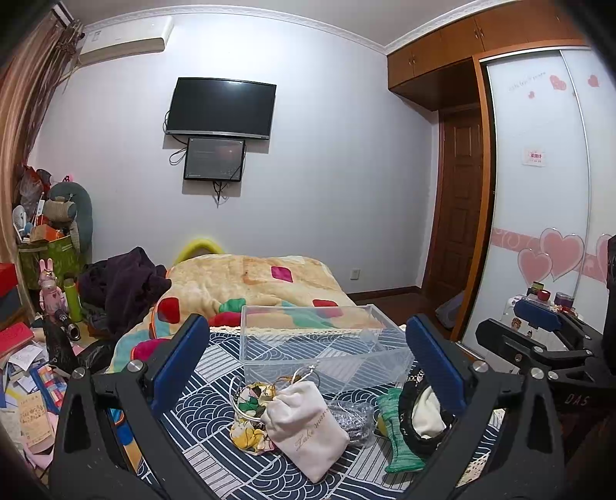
Question: Give a pixel on the floral pouch, and its distance along the optical axis in centimetres.
Answer: column 250, row 419, 21.3 centimeters

Question: Point to the grey glittery pouch, then give the depth in centimetres.
Answer: column 356, row 417, 22.0 centimeters

Question: Out of the surface at column 412, row 431 and the surface at column 275, row 264, which one is the farther away?
Answer: the surface at column 275, row 264

Question: Quick one: depth of the surface at column 332, row 141 (centimetres)?
Answer: 172.7 centimeters

Question: Can you see the blue patterned bedspread? Answer yes or no.
Answer: yes

Question: Is the gap between the camera and the white drawstring pouch smaller than 50 centimeters? Answer yes or no.
Answer: yes

